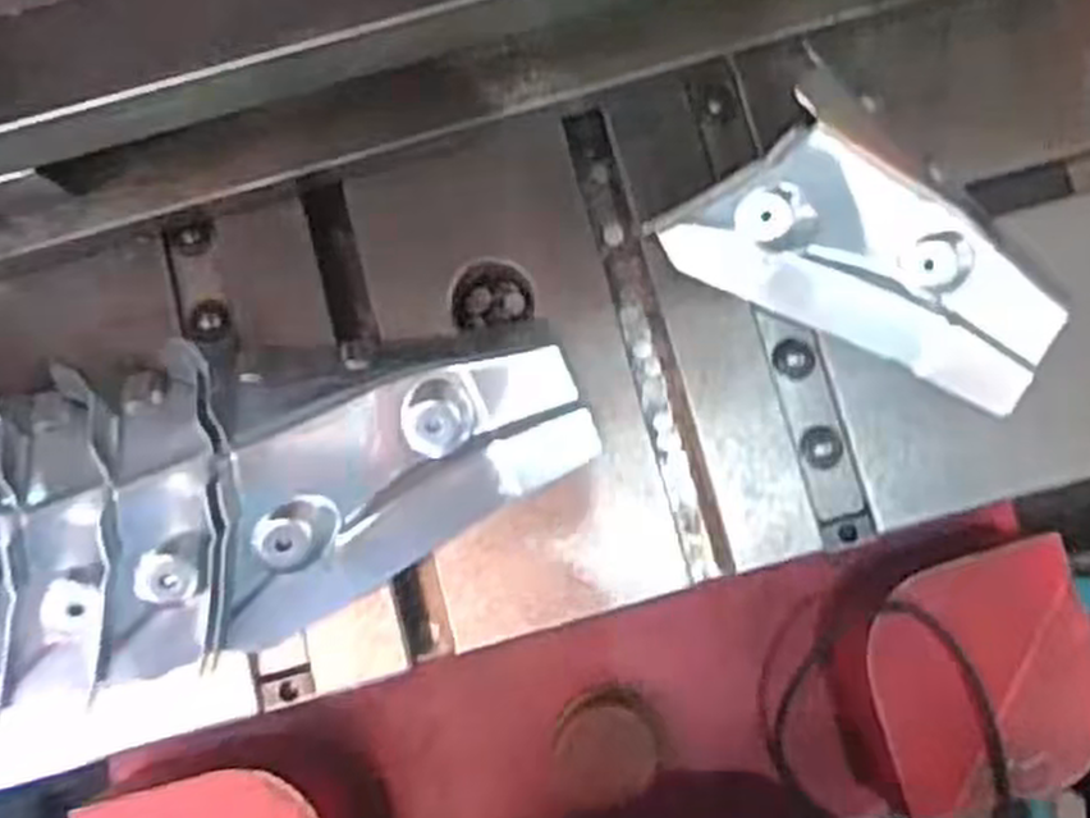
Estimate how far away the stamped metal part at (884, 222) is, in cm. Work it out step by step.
Edges: (745, 166), (1010, 414)
Physical size ≈ 19.1 cm
Size in pixels = √((1010 − 745)² + (414 − 166)²) = 363 px
Focal length ≈ 1020 px
Distance = focal length × physical size / size in pixels = 1020 × 19.1 / 363 = 53.7 cm
